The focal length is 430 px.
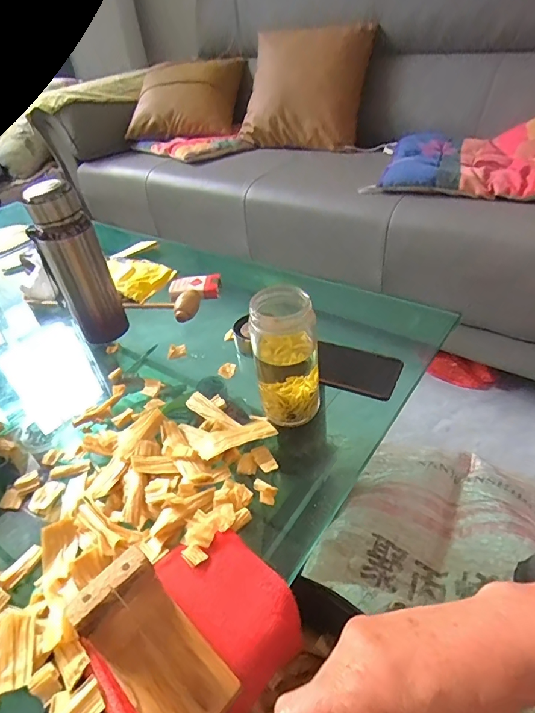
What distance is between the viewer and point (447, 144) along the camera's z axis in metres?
1.077

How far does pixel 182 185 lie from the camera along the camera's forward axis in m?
1.190

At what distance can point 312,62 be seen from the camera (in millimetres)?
1170

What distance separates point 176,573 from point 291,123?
1212 millimetres

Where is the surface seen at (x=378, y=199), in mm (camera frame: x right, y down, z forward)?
(250, -353, 963)

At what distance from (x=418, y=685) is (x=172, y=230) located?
132.0 centimetres

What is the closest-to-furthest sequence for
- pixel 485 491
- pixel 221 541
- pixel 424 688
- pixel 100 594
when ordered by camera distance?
pixel 424 688
pixel 100 594
pixel 221 541
pixel 485 491

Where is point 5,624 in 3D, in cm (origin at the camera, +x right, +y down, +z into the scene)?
(-21.5, 22.1, 35.2)

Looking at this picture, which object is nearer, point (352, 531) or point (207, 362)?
point (352, 531)

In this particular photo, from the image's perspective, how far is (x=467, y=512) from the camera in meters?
0.726

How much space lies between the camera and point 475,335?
1015 millimetres

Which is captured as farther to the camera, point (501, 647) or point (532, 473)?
point (532, 473)

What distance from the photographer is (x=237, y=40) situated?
1.443m

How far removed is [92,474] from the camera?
1.503 feet

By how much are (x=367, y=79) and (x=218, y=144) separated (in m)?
0.525

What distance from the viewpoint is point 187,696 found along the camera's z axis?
0.299 meters

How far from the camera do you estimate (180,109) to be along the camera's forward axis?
1.336 meters

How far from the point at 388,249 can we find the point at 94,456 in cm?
76.7

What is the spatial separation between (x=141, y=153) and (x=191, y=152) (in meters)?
0.201

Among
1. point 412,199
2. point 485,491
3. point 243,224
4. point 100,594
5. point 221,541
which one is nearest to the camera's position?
point 100,594

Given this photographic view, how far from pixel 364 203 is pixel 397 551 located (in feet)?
2.399

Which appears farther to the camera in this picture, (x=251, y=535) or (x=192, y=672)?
(x=251, y=535)

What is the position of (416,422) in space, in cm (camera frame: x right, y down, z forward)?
(36.9, 16.3, 106.0)
